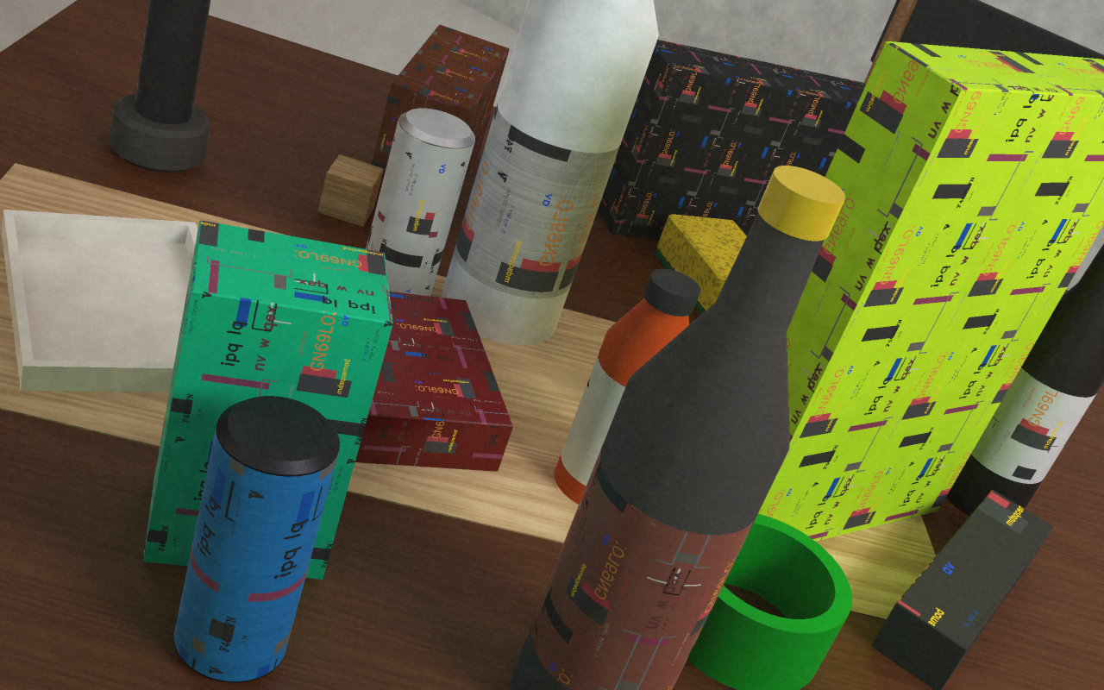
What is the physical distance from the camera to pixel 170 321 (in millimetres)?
834

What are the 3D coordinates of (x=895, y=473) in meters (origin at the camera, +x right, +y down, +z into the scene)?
(0.222, 0.083, 0.849)

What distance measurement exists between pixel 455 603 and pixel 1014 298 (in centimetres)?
38.2

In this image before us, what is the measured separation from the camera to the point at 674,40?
12.485ft

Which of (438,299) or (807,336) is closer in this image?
(807,336)

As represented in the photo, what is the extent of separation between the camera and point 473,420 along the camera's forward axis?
30.78 inches

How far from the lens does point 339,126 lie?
116.1 cm

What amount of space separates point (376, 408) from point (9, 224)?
284 millimetres

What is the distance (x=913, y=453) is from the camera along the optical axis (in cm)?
84.5

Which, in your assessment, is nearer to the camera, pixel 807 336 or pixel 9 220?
pixel 807 336

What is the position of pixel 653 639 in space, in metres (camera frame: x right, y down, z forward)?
(0.046, 0.133, 0.595)

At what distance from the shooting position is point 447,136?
87.1 centimetres

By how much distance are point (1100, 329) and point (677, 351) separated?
0.425 m

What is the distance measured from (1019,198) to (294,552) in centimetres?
43.8

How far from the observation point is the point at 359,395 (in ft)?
2.052

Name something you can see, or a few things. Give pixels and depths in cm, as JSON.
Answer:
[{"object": "box", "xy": [934, 274], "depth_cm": 73.0}]

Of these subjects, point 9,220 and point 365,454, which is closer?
point 365,454

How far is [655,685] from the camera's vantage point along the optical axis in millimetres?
616
